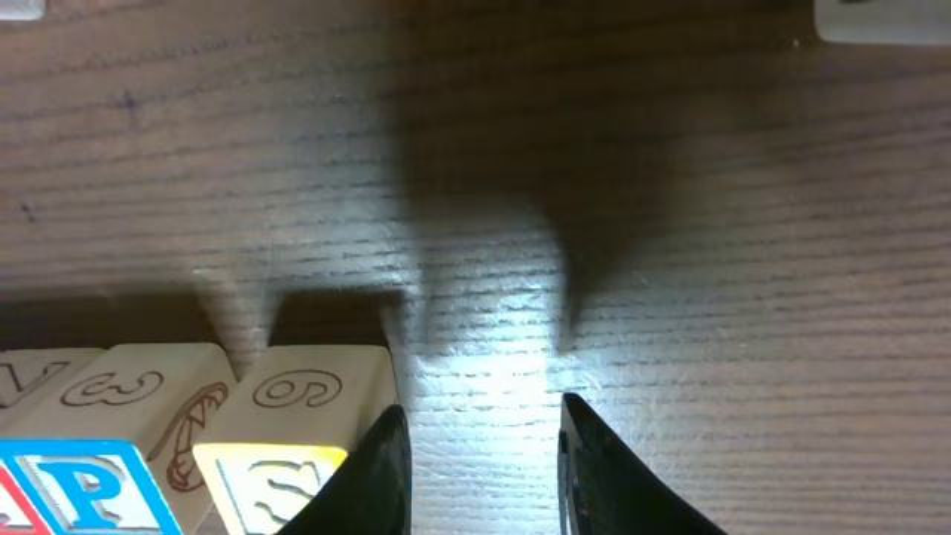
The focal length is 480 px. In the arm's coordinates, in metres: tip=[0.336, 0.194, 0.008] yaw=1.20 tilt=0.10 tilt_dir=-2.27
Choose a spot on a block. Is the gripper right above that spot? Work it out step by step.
Block: pixel (312, 399)
Spot straight below the gripper: (478, 386)
Offset right in the image ≈ -0.031 m
Offset up in the image ≈ 0.007 m, ignoring height (the point only appears below the landing spot because of the viewpoint)
Image right, in the arm's axes = (cos(yaw), sin(yaw)) = (cos(1.20), sin(1.20)) = (0.362, 0.932)
Image up, in the arm's axes = (-sin(yaw), cos(yaw)) = (-0.932, 0.362)
Move = offset right · image right + offset up · image up = -0.031 · (0.362, 0.932) + 0.007 · (-0.932, 0.362) = (-0.018, -0.026) m
New position = tip + move = (0.336, 0.194) + (-0.018, -0.026) = (0.318, 0.168) m
Distance to move = √((-0.018)² + (-0.026)²) = 0.032 m
Lined up (within 0.02 m)? 0.032 ≥ 0.02, so no
